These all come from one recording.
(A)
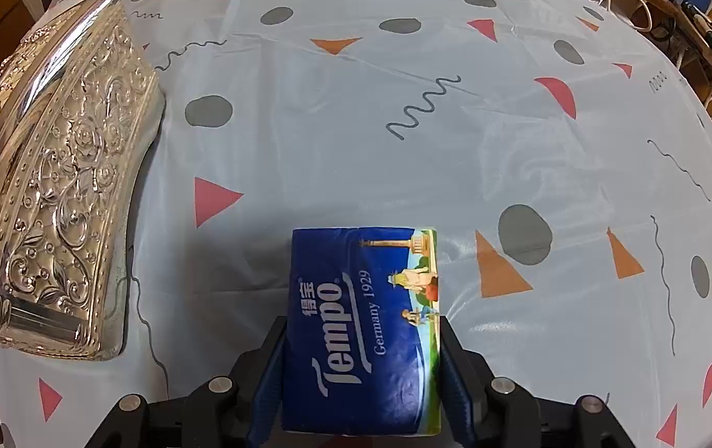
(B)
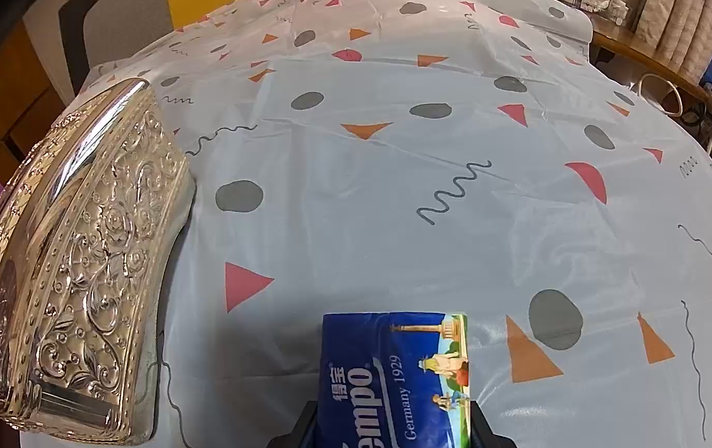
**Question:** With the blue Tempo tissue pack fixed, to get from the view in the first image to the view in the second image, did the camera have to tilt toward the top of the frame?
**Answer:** yes

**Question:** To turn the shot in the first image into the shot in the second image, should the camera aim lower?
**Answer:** no

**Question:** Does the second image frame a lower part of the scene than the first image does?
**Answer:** no

